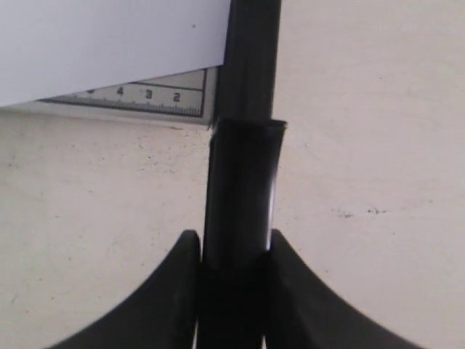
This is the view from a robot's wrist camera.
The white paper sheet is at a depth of 13.0 centimeters.
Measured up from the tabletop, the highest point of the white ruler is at 3.9 centimeters.
